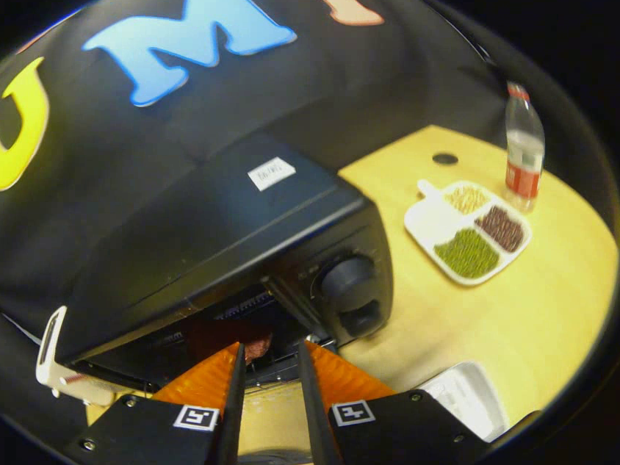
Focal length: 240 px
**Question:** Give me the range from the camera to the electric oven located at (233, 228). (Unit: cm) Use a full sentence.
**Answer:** From where the picture was taken, the electric oven located at (233, 228) is about 13.2 centimeters away.

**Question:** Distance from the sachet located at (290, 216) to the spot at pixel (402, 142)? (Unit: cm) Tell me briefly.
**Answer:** The camera can't see the sachet from here.

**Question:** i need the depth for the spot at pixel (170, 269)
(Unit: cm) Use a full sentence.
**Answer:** The spot at pixel (170, 269) is at a depth of 12.6 centimeters.

